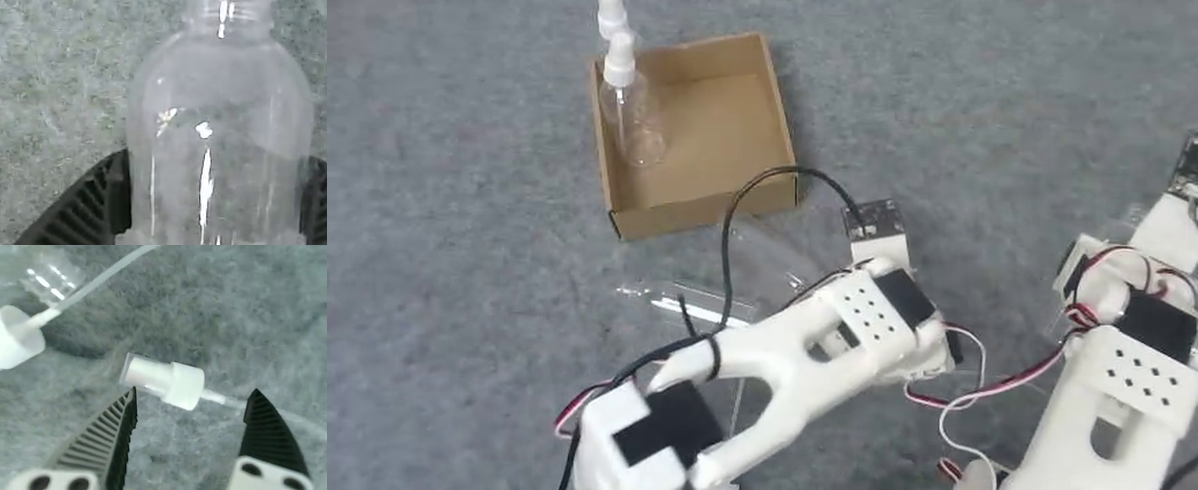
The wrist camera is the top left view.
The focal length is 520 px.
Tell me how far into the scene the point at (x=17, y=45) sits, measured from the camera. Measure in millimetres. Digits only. 239
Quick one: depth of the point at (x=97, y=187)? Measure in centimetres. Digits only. 12.4
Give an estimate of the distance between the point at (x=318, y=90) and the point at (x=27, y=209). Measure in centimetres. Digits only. 13.4
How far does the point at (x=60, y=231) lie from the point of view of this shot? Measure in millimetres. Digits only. 108
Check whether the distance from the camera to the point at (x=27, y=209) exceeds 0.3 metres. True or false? false
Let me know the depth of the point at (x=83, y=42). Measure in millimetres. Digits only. 236
